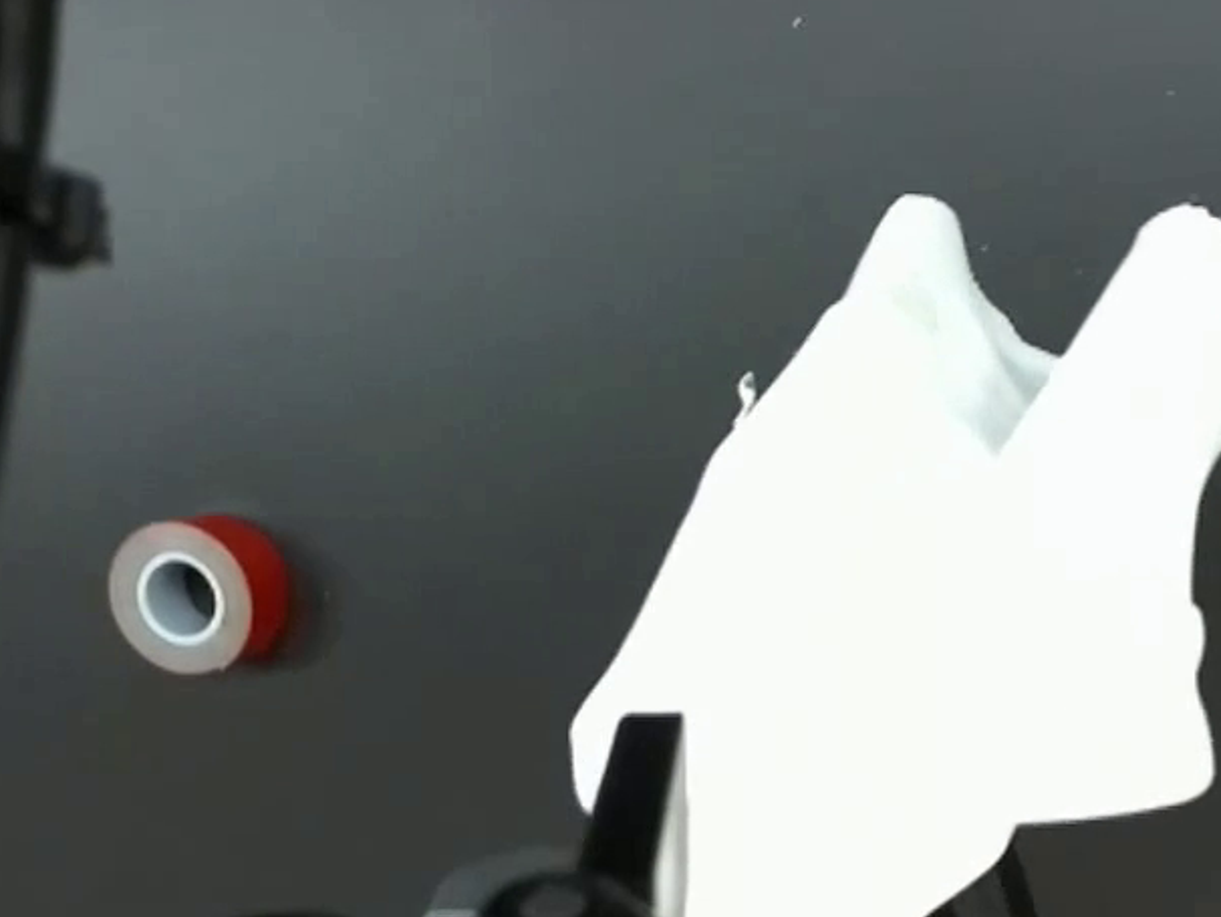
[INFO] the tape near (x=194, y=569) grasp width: 5.9 cm
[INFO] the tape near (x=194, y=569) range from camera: 50.1 cm
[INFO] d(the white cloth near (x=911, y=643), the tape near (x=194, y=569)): 36.4 cm
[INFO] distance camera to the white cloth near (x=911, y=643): 21.6 cm
